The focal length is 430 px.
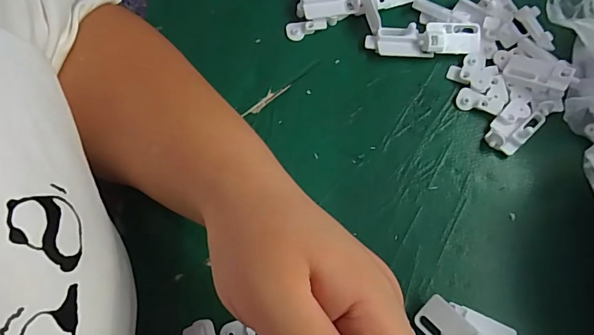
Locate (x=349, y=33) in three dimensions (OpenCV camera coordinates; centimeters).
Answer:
(4.5, -11.4, 36.3)

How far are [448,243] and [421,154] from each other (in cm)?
6.9

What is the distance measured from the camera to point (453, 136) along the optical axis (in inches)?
13.11

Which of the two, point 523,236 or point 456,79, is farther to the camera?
point 456,79

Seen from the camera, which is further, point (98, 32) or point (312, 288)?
point (98, 32)

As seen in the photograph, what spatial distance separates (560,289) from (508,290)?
4.2 centimetres

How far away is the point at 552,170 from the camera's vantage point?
1.080ft

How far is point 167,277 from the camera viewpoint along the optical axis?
29.8 centimetres

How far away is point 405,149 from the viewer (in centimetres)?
32.9

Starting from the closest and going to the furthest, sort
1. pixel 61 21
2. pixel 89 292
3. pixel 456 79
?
1. pixel 89 292
2. pixel 61 21
3. pixel 456 79

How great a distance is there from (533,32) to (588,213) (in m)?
0.154

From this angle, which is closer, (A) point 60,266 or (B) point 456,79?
(A) point 60,266

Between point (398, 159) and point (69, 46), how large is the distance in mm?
237

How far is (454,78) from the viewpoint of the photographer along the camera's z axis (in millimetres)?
348

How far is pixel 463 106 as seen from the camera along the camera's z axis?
0.340 meters

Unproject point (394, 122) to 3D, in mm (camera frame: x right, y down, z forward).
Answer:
(77, -36, 336)

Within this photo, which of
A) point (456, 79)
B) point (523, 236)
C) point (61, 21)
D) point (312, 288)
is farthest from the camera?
point (456, 79)

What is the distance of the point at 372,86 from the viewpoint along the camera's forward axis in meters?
0.347

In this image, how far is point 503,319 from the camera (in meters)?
0.286

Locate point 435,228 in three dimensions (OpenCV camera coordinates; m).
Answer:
(0.100, 0.044, 0.307)

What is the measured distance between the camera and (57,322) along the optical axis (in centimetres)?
17.0

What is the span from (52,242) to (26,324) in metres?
0.032

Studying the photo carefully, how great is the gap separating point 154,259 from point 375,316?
0.652 feet
